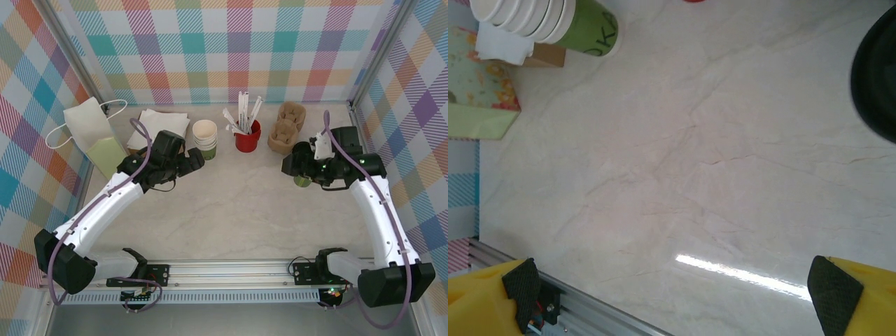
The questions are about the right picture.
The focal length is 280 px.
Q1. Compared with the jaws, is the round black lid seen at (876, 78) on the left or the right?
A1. Hmm, right.

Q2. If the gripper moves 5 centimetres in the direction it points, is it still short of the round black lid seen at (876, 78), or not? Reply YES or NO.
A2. YES

